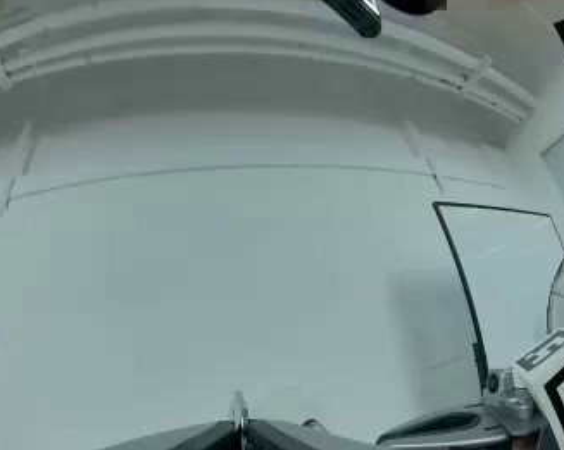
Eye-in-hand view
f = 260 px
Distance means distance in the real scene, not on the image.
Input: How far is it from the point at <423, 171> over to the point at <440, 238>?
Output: Looks like 19.0 in.
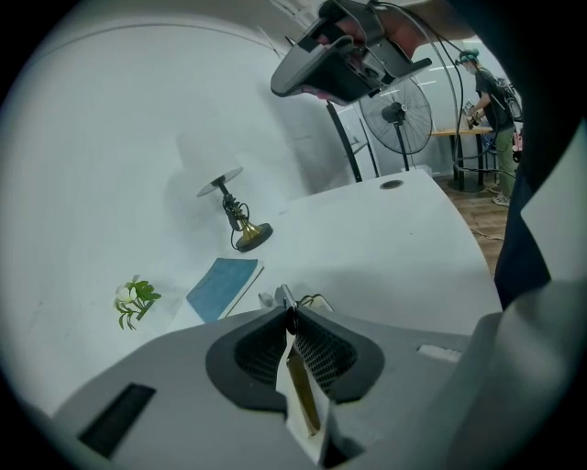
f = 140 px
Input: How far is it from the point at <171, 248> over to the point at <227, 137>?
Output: Looks like 18.0 in.
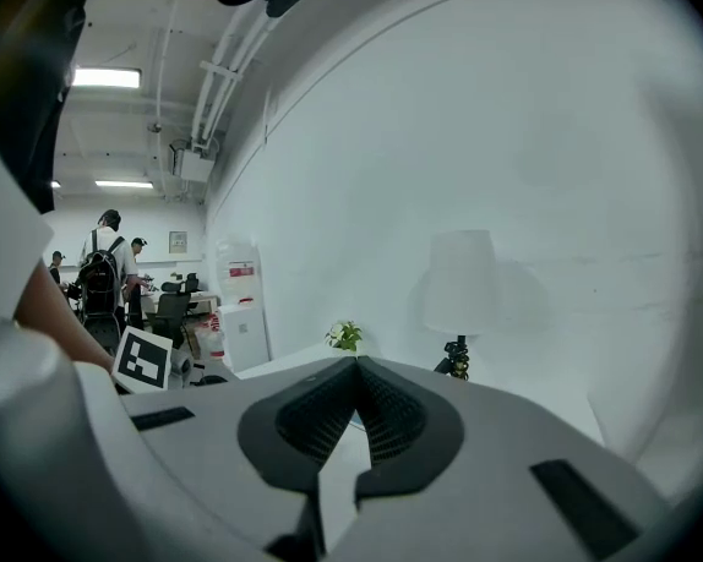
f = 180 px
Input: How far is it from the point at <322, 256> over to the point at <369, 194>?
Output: Looks like 12.7 in.
